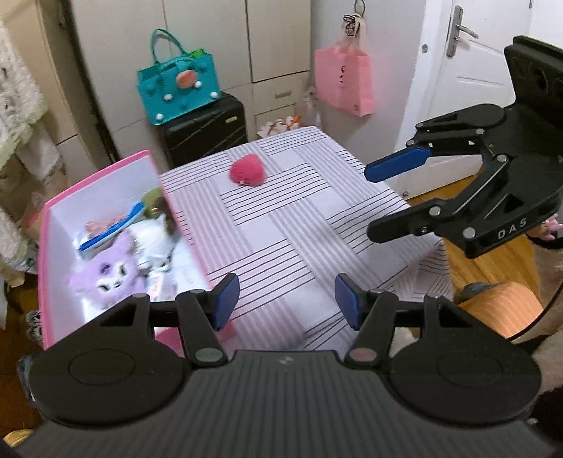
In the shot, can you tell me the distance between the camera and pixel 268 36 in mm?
1010

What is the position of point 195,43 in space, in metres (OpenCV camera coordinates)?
(-0.363, -0.716, 0.868)

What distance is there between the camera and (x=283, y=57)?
3.714 ft

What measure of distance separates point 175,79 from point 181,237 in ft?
2.286

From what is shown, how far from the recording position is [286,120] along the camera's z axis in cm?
139.8

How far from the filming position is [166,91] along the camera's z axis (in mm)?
796

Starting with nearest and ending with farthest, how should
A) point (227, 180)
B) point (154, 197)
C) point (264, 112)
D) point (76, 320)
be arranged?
1. point (76, 320)
2. point (154, 197)
3. point (227, 180)
4. point (264, 112)

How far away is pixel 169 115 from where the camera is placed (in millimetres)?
868

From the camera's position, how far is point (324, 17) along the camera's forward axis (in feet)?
3.211

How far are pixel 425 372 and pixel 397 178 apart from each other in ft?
4.040

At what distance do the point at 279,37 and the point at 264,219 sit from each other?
106.4 cm

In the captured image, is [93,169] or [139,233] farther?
[93,169]

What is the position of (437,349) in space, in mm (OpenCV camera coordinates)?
(40, 35, 54)

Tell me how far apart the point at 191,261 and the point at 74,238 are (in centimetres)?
24.1

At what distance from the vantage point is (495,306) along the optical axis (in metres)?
0.482

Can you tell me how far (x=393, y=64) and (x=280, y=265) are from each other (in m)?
0.864

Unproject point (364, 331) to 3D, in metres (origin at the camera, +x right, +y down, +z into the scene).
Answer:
(0.025, 0.035, 0.073)

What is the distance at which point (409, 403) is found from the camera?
0.126ft

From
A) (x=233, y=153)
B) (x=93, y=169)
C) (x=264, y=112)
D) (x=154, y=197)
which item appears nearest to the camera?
(x=154, y=197)

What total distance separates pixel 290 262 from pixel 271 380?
313mm

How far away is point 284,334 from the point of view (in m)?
0.291

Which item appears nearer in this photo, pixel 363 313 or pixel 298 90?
pixel 363 313

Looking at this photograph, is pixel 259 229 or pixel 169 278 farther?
pixel 259 229
